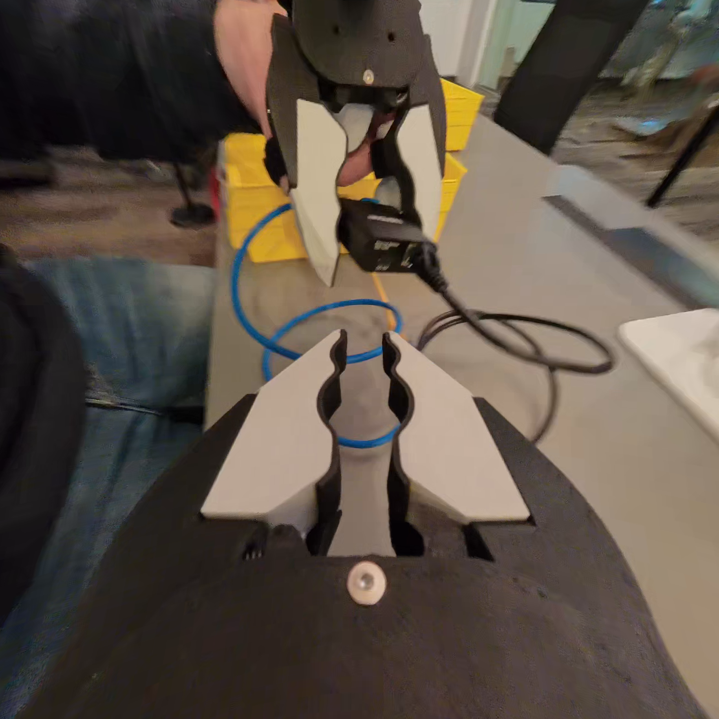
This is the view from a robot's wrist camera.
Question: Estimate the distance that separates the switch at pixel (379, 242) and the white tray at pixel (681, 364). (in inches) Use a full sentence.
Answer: A straight line from the switch at pixel (379, 242) to the white tray at pixel (681, 364) would be 15.1 in long.

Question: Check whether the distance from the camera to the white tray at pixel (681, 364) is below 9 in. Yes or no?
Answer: No.

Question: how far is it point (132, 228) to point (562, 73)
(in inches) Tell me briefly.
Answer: The distance from point (132, 228) to point (562, 73) is 79.1 in.

